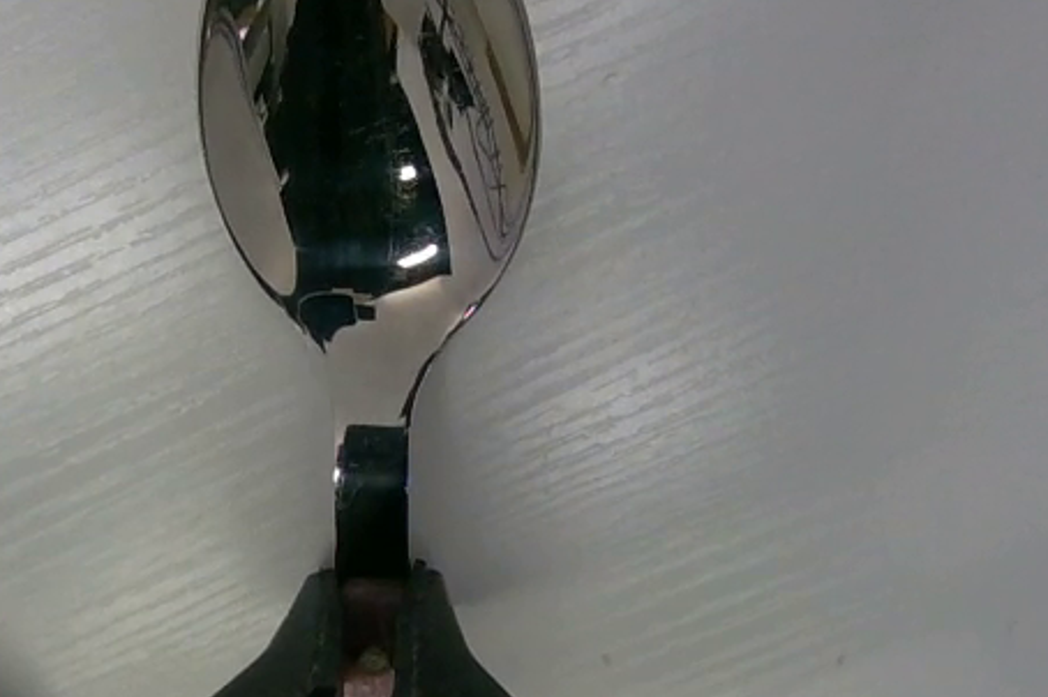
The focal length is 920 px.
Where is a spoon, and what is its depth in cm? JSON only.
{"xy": [370, 107], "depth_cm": 10.3}
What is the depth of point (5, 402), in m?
0.132
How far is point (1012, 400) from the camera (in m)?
0.140
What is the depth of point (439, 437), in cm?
13.6
